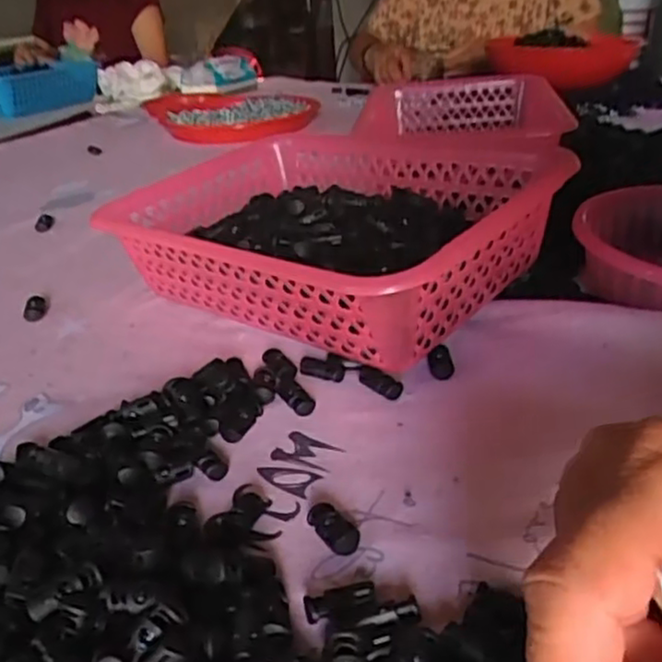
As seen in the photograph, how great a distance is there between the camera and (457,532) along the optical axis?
11.98 inches

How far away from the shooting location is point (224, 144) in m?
0.98

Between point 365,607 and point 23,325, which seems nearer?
point 365,607

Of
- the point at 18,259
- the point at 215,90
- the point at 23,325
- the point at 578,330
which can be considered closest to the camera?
the point at 578,330

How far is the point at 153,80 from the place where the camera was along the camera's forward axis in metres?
1.32

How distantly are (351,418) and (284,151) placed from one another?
322 mm

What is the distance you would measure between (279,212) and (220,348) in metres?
0.11

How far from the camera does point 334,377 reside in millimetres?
419

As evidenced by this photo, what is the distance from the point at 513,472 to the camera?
13.34 inches

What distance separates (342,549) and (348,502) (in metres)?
0.03

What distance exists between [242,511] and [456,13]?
124.0cm

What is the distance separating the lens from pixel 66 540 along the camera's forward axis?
0.959 ft

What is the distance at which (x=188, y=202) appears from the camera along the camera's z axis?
1.825 ft

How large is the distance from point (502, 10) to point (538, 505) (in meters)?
1.19

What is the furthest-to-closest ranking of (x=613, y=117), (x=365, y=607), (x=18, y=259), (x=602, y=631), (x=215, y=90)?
(x=215, y=90)
(x=613, y=117)
(x=18, y=259)
(x=365, y=607)
(x=602, y=631)

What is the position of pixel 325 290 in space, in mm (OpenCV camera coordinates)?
(-3, -22, 382)

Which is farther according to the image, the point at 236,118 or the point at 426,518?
the point at 236,118

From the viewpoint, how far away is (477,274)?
41.6cm

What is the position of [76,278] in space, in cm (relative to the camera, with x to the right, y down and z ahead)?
(-21.1, -4.3, 58.3)

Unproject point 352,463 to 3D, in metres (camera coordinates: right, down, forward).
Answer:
(0.011, 0.067, 0.354)

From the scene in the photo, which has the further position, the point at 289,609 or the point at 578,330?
the point at 578,330

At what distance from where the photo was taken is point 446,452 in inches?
13.96

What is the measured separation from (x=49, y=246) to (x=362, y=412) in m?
0.41
